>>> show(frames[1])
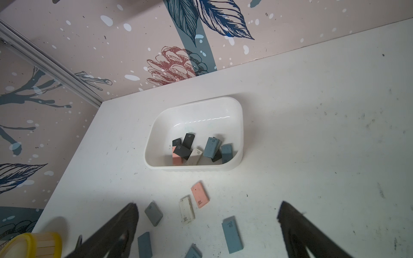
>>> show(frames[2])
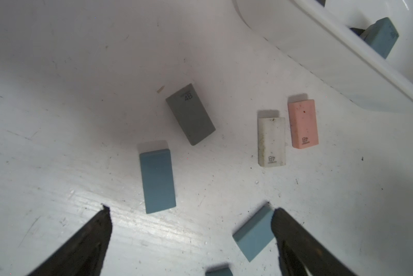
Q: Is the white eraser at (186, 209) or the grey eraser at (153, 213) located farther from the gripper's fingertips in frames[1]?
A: the grey eraser
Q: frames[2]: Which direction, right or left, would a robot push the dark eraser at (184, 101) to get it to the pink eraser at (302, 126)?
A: right
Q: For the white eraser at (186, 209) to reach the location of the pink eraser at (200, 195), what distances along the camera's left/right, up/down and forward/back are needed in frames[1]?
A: right: 2.9 cm; up: 2.8 cm; forward: 0.5 cm
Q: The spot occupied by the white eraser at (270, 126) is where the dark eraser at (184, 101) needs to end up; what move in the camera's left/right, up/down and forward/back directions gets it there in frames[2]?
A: right: 8.1 cm; down: 1.9 cm; forward: 2.0 cm
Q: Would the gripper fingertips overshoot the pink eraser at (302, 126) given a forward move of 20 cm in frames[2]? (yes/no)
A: yes
